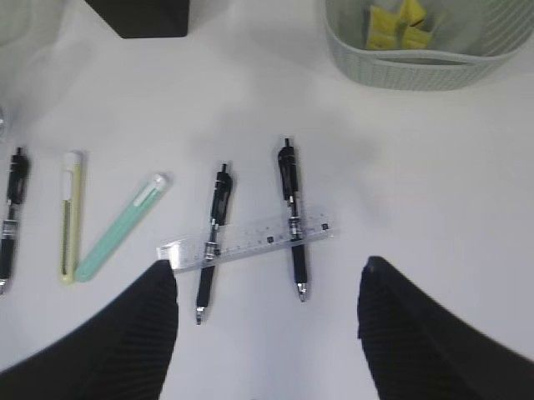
To face the pen holder at (134, 18) head-on, the hand should translate 12 cm to the left and 5 cm up.
For the fingers to line up with the mint-green pen-like stick at (145, 199), the hand should shift 11 cm to the left.
The estimated depth of the pen holder at (134, 18) from the camera is 39 cm.
